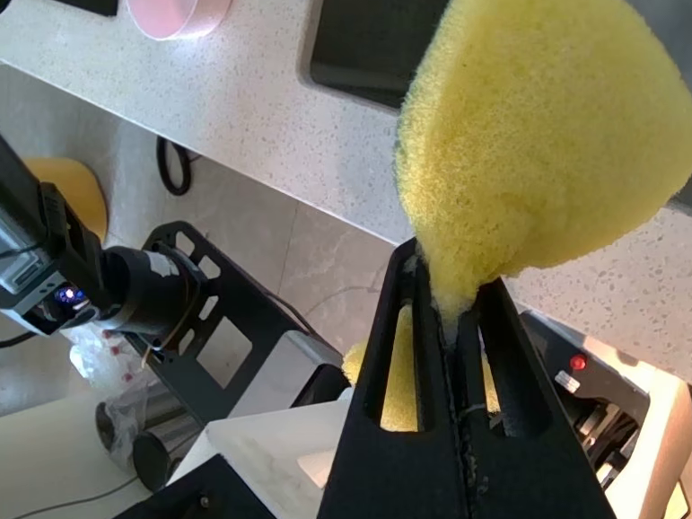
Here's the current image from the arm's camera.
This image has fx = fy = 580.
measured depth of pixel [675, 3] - 53 centimeters.
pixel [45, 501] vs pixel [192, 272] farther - Pixel [45, 501].
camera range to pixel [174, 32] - 58 centimeters.
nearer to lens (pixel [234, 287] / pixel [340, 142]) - Pixel [340, 142].
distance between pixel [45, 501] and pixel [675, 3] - 191 centimeters.
